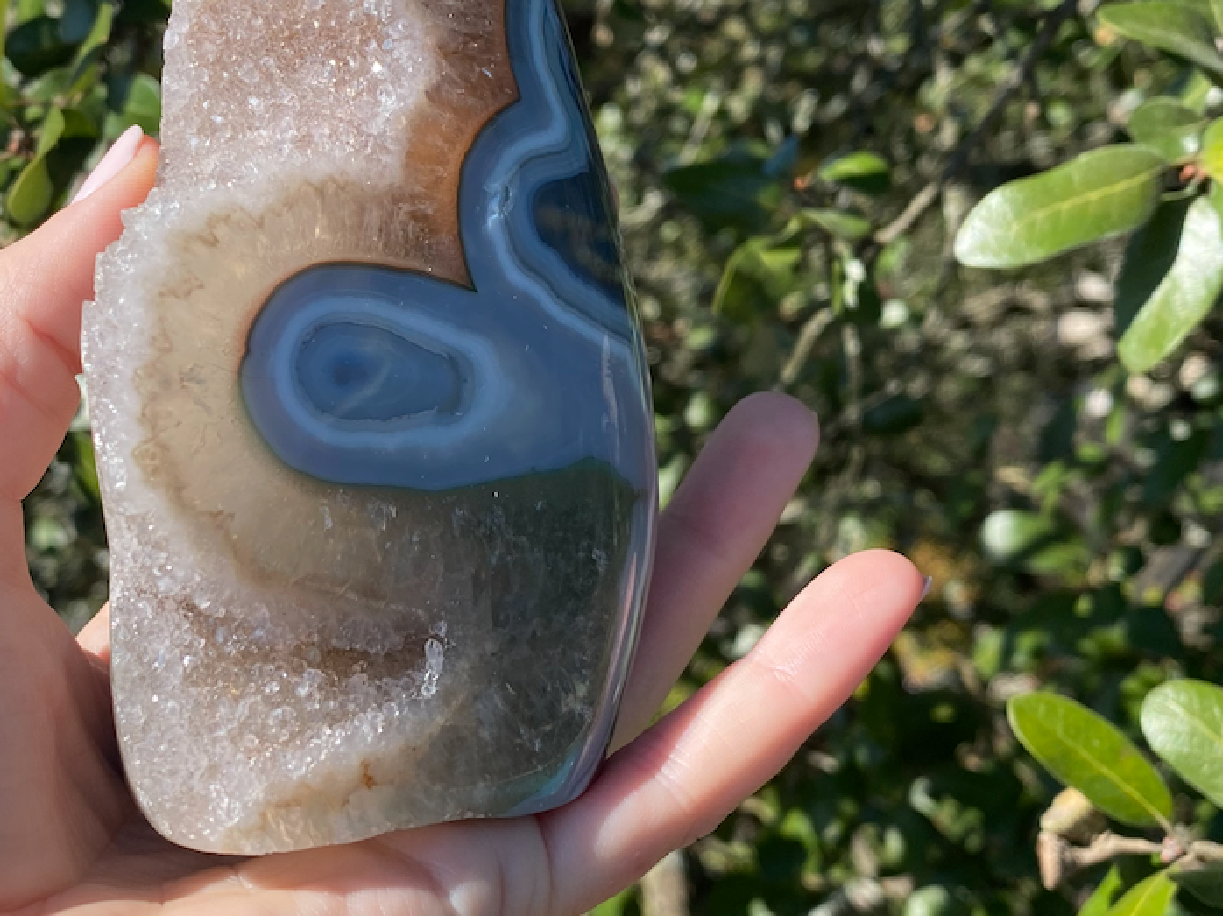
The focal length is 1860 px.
Estimate depth: the green leaf at (x=1062, y=209).

0.444 m

How far from the green leaf at (x=1062, y=209) is pixel (x=289, y=519)?

0.199 m

How far back from the lens is pixel (x=473, y=112)?

0.405 m

How far away does pixel (x=382, y=892) sit from the point where this was shot?

0.406 m

